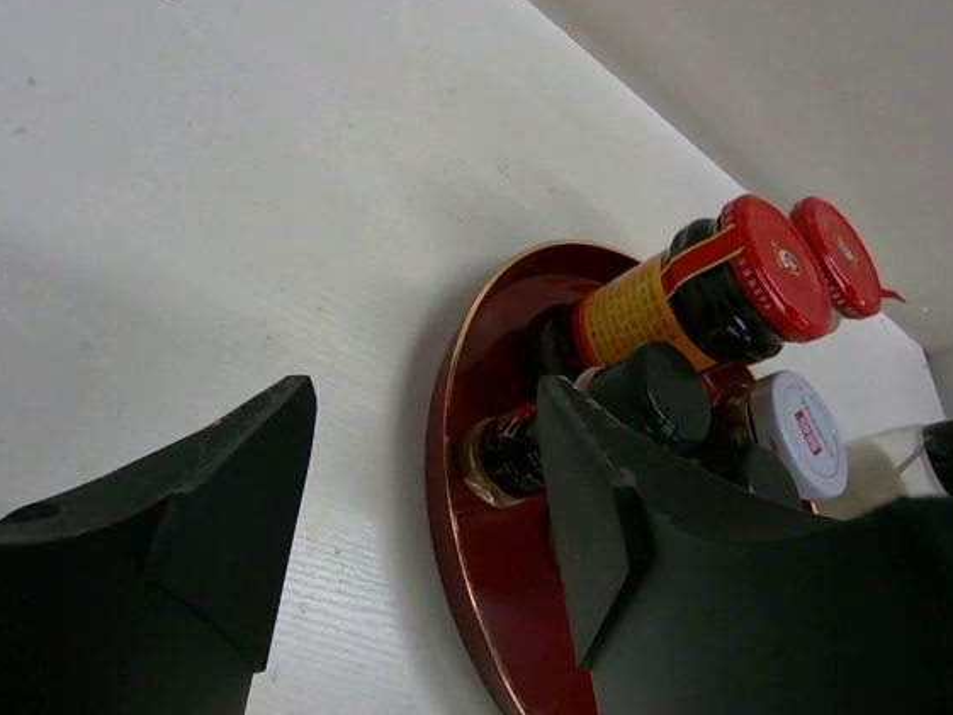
how much to nudge the hand left or right for the red-capped jar near (x=848, y=265)
I need it in millimeters.
right by 196mm
Fingertips to the white-capped jar near (x=775, y=413): how far (millimeters)?
211mm
